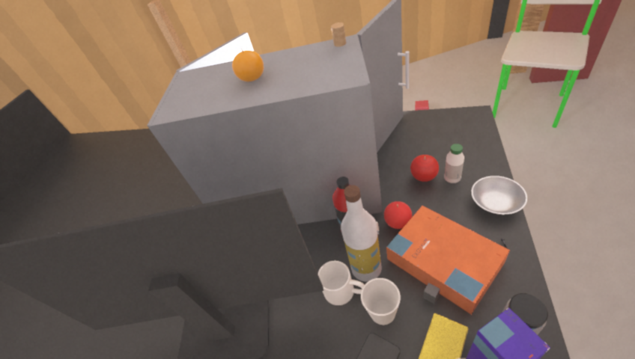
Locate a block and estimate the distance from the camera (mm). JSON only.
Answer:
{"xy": [431, 293], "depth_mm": 732}

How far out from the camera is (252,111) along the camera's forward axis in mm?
693

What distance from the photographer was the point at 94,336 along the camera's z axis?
0.866m

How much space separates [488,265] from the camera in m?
0.727

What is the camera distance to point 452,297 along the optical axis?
2.397 feet

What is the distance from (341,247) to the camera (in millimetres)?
898

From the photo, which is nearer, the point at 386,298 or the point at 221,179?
the point at 386,298

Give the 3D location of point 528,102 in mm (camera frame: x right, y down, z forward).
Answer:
(1574, -579, 2476)

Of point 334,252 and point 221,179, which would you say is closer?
point 221,179

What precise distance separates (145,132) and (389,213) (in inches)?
47.57

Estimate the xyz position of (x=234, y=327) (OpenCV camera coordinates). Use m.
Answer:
(-0.199, 0.354, 0.790)

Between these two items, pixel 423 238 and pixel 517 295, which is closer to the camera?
pixel 517 295

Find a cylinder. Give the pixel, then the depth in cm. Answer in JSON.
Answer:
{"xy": [338, 34], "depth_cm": 76.7}

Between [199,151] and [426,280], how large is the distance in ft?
1.982

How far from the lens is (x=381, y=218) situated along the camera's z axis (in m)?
0.937

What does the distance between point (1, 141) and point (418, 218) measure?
5.495 feet

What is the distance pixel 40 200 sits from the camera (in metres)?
1.320

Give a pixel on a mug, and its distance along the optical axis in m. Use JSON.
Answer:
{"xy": [336, 280], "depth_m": 0.834}

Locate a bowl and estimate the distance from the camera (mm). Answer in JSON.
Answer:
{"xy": [499, 195], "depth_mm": 907}

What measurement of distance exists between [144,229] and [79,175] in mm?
1139

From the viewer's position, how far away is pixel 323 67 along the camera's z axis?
2.413 ft
